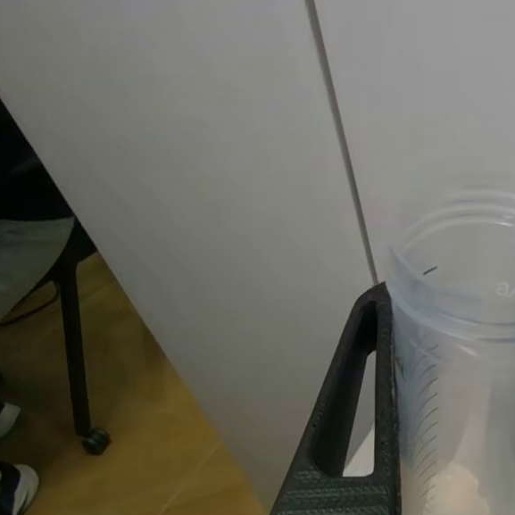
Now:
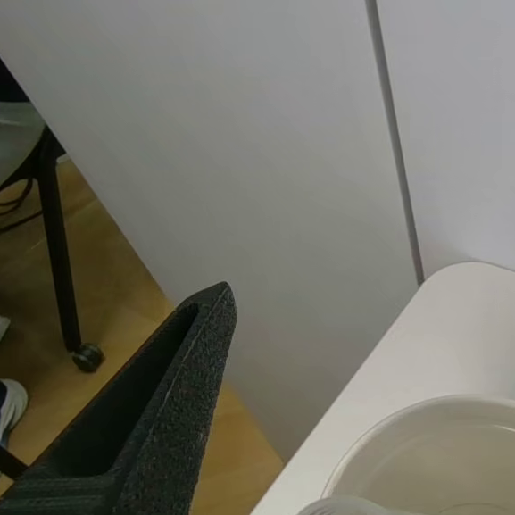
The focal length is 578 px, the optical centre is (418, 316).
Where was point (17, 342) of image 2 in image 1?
[26, 429]
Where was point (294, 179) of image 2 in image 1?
[305, 311]
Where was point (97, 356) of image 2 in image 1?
[105, 439]
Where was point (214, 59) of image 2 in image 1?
[251, 237]
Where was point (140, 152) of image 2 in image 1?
[182, 285]
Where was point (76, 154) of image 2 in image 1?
[125, 282]
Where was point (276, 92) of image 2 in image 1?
[294, 259]
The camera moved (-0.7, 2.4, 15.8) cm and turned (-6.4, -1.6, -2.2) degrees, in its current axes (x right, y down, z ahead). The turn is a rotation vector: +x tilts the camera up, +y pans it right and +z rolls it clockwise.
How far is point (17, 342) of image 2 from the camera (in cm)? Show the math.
In image 1: (26, 429)
Lens distortion: small
With the camera's turn undone = (26, 429) rotated by (6.4, 1.6, 2.2) degrees = (52, 347)
Parallax in x = 52 - 17 = 35 px
Pixels from centre = 52 - 418 = -366 px
Depth = (focal length * move right - pixels from centre * move ahead) / parallax = (578 * (-0.7) - (-366) * 15.8) / 35 = (-404.6 - (-5782.8)) / 35 = 5378.2 / 35 = 153.7 cm
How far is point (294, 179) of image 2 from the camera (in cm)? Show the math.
In image 1: (305, 311)
Lens distortion: small
With the camera's turn undone = (305, 311) rotated by (6.4, 1.6, 2.2) degrees = (322, 242)
Parallax in y = 242 - 179 = 63 px
Pixels from centre = 242 - 316 = -74 px
Depth = (focal length * move down - pixels from centre * move ahead) / parallax = (578 * 2.4 - (-74) * 15.8) / 63 = (1387.2 - (-1169.2)) / 63 = 2556.4 / 63 = 40.6 cm
